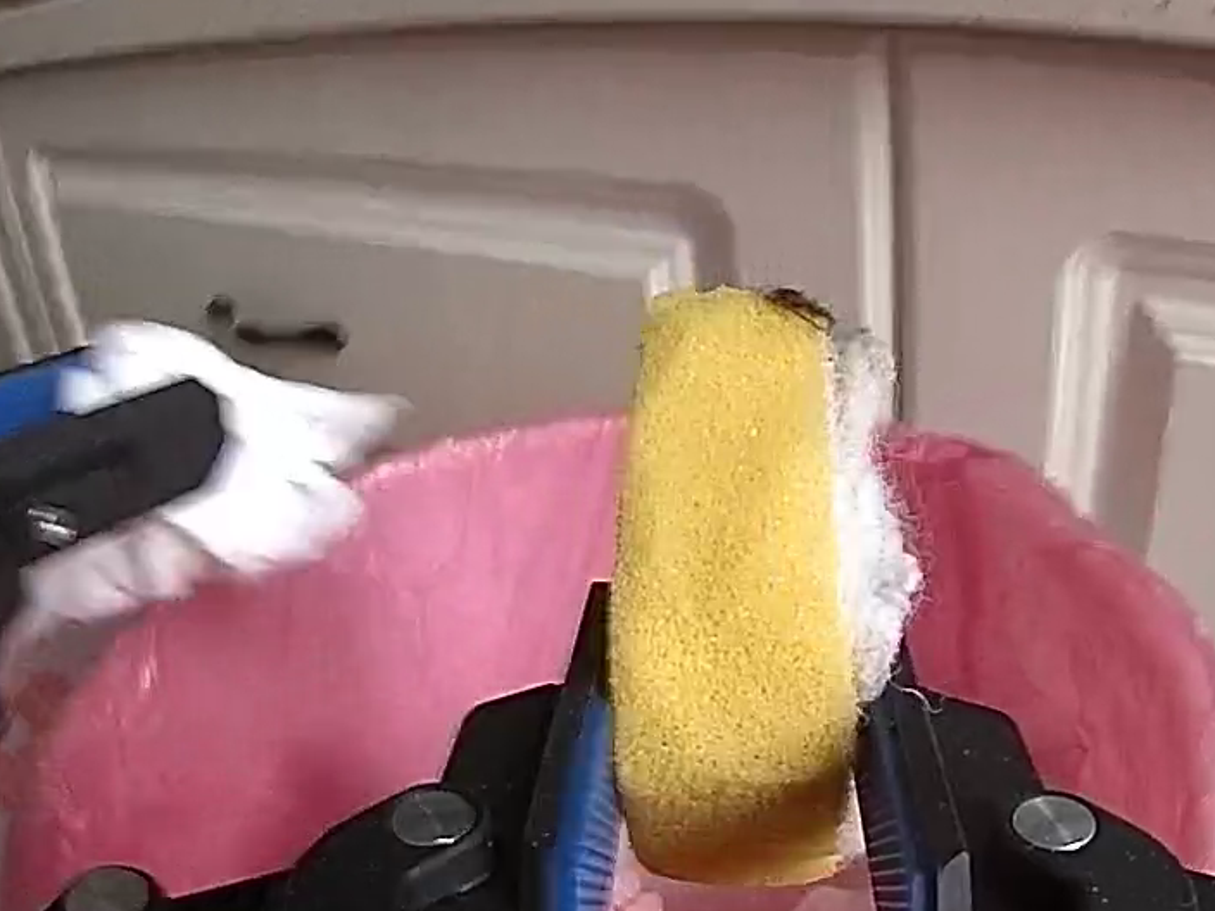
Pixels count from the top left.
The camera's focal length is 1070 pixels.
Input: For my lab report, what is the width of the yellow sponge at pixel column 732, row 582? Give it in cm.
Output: I'd estimate 3.2 centimeters.
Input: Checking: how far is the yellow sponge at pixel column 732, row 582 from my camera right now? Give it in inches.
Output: 4.0 inches.
